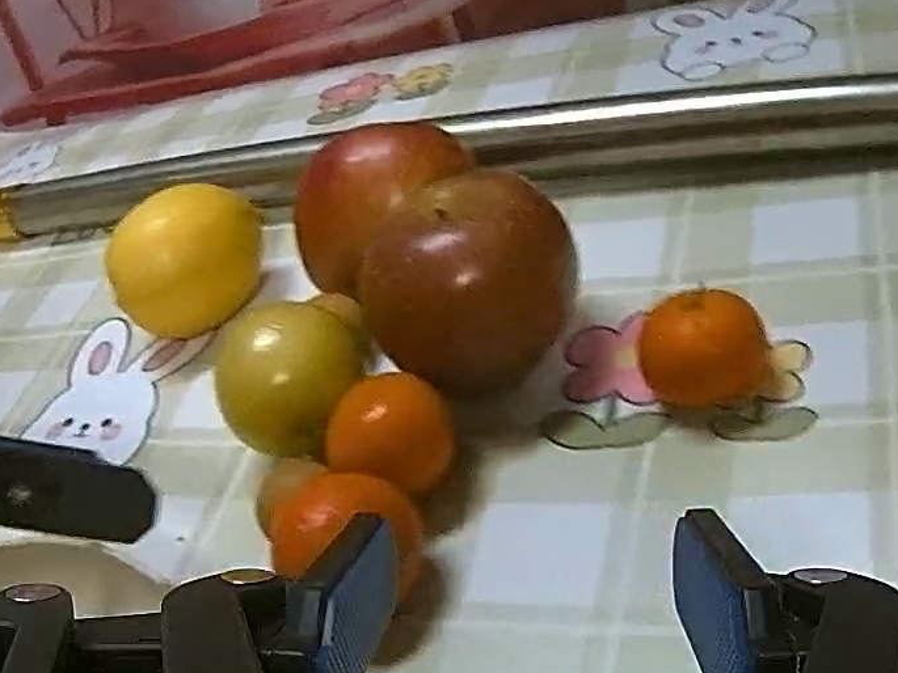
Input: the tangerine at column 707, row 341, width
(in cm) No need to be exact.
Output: 4cm
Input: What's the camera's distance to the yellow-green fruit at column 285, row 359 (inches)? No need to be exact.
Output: 11in
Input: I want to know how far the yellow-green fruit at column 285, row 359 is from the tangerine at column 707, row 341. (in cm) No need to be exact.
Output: 12cm
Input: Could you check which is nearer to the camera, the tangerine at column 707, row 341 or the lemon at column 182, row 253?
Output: the tangerine
